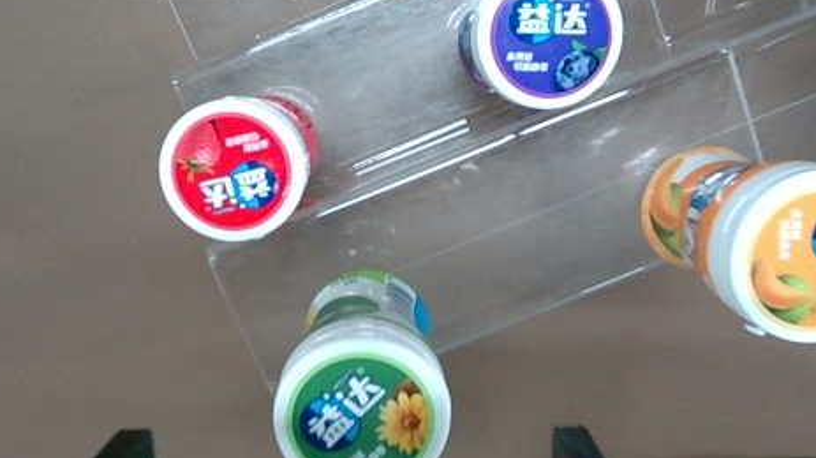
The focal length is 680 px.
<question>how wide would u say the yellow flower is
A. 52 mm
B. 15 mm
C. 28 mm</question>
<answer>B</answer>
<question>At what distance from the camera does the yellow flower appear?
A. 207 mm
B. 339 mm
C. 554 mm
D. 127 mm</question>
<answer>A</answer>
